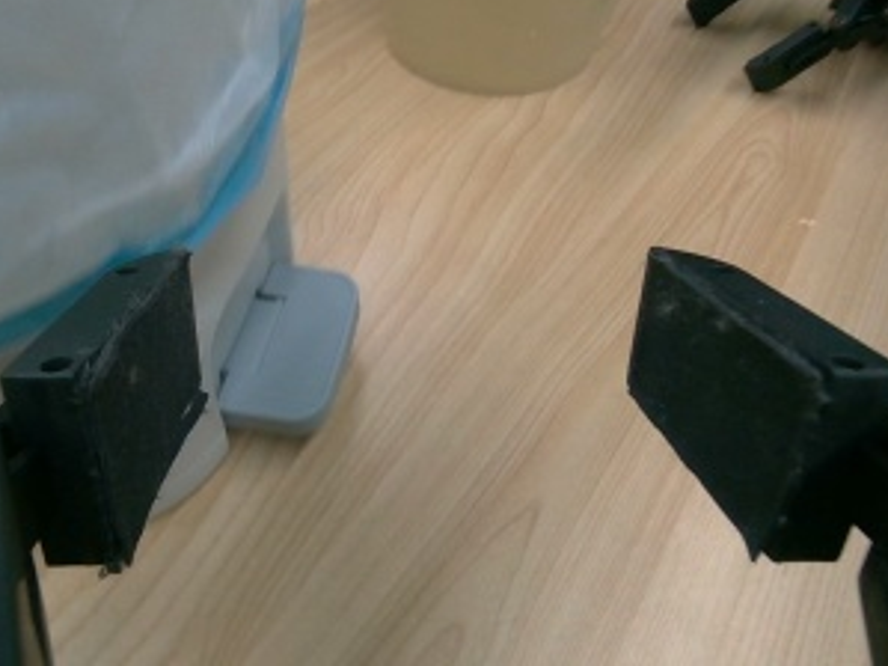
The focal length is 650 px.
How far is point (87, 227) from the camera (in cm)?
11.1
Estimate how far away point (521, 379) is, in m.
0.261
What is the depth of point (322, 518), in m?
0.226
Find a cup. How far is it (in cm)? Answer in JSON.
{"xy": [494, 13], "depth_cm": 34.3}
